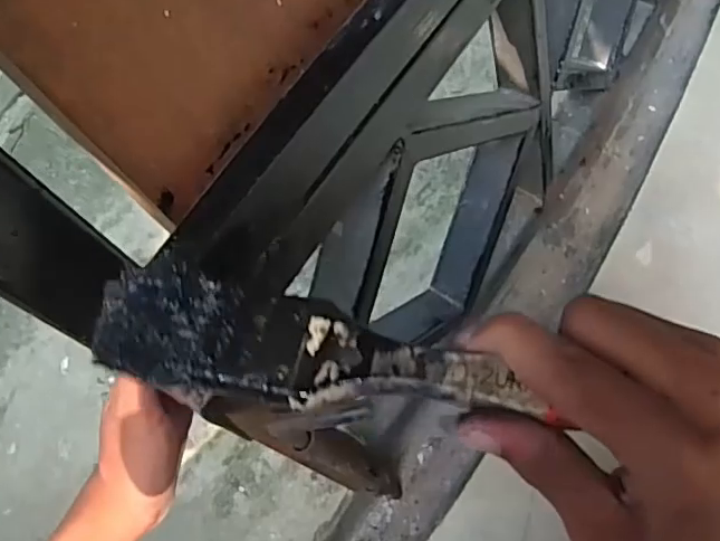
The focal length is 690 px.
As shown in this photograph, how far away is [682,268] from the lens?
0.623m

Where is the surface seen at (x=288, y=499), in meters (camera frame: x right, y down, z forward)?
(-0.069, 0.229, 0.660)

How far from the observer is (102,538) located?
0.320 meters

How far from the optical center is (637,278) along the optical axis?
629mm

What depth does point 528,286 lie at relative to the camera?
726mm

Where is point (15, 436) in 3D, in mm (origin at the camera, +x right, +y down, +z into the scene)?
(-494, 235, 882)

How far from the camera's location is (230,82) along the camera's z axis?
270 millimetres

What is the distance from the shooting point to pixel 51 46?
19.4 centimetres

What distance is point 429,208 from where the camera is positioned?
0.779 metres

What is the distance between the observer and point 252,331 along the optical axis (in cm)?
21.6

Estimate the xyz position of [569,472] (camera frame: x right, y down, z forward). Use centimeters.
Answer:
(6.5, 5.9, 19.4)

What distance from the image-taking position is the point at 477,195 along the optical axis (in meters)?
0.550
